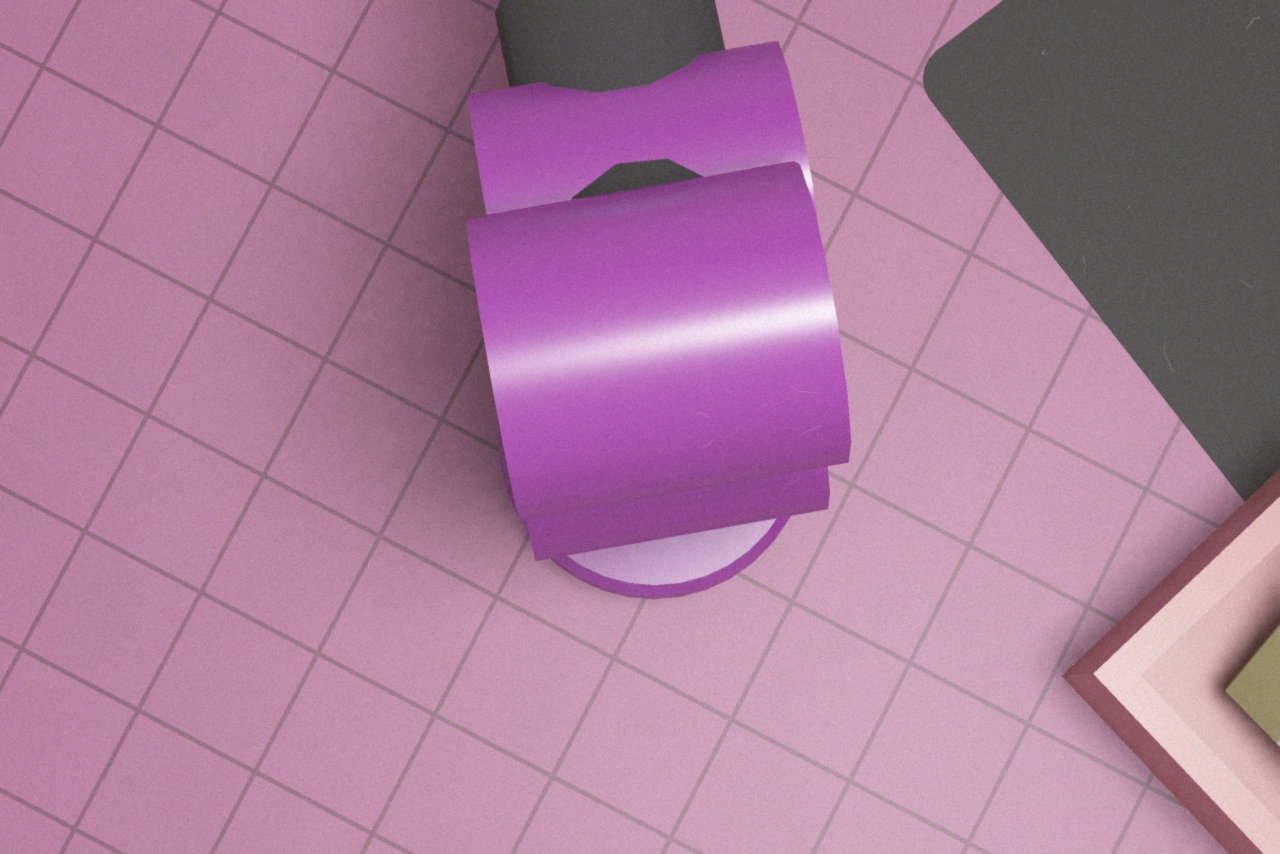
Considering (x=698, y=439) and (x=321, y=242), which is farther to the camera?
(x=321, y=242)

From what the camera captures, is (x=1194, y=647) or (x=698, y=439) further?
(x=1194, y=647)

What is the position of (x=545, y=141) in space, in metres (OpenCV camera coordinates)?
(-0.027, -0.083, 0.833)

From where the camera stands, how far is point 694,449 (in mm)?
784

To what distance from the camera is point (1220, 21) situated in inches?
43.13

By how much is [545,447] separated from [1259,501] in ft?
1.199

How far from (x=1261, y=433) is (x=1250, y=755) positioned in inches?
4.75

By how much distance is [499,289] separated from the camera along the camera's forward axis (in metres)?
0.773

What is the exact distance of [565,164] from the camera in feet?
2.717

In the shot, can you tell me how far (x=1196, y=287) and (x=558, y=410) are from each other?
394mm

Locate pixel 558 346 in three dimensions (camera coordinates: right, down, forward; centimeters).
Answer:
(-2.2, -2.2, 76.8)

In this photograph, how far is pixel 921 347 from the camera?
3.555 ft

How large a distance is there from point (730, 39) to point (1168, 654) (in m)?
0.285

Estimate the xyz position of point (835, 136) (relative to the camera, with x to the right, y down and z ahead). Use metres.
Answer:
(0.074, -0.111, 1.091)

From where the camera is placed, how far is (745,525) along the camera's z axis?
104.2 cm

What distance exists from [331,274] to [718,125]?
292 mm

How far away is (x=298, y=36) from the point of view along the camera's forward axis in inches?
43.09

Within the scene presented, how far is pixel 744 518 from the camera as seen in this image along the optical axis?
2.959ft

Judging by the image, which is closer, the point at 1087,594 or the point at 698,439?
the point at 698,439

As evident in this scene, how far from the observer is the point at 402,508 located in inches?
42.40
